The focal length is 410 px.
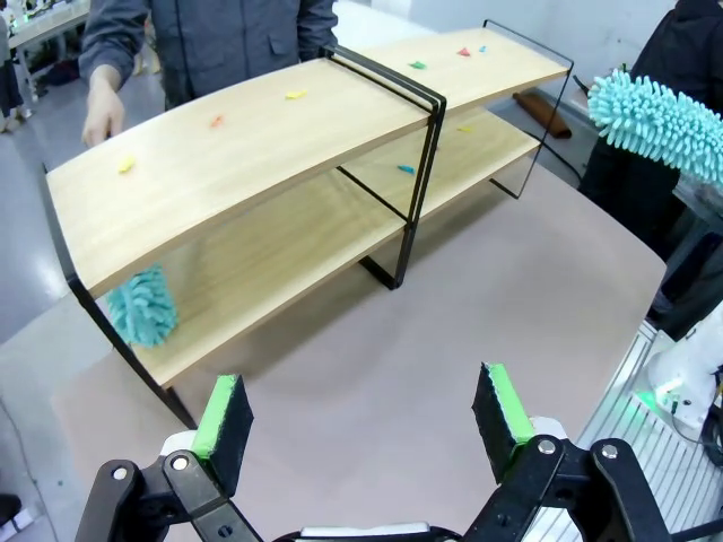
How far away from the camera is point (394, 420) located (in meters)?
0.564

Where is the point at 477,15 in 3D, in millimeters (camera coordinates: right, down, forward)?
(827, -1866, 2422)

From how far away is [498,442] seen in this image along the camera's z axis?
0.356 feet

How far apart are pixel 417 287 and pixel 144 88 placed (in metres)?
3.020

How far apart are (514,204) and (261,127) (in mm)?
656

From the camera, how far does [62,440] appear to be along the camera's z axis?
3.788 feet

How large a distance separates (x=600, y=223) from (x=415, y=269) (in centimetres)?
51.8

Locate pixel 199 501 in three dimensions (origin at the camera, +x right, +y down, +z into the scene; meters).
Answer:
(-0.036, 0.050, 0.077)

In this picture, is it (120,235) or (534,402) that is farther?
(534,402)

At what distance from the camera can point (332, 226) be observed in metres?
0.567

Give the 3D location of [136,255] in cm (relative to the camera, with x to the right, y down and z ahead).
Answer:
(-17.8, -1.7, 29.1)

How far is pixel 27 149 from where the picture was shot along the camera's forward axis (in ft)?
7.090

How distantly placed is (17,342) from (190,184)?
1754 millimetres

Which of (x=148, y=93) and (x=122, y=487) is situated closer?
(x=122, y=487)

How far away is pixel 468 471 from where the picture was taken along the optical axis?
1.718 ft

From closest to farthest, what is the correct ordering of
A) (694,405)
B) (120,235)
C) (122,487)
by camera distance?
(122,487) < (120,235) < (694,405)

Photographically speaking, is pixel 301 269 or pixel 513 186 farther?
pixel 513 186

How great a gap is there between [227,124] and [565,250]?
71.5cm

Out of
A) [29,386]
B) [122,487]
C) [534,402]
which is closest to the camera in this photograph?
[122,487]

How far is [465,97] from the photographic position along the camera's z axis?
1.576 feet

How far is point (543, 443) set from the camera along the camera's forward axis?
9.2 cm

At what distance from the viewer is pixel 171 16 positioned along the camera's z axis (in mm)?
635

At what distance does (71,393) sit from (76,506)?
96.3 cm
